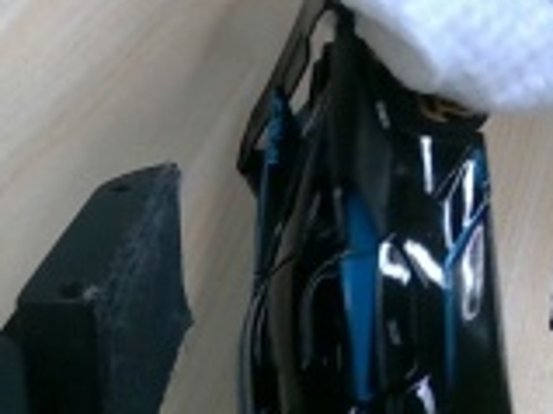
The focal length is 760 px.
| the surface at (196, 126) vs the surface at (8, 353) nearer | the surface at (8, 353) |
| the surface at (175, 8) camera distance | 22 centimetres |
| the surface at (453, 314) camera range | 9 centimetres |
